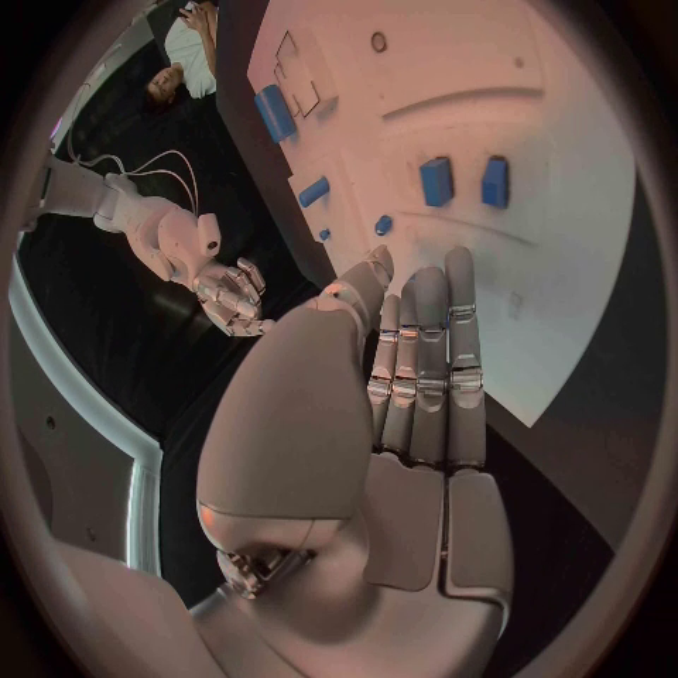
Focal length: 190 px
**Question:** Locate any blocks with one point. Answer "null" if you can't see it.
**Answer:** (x=435, y=184)

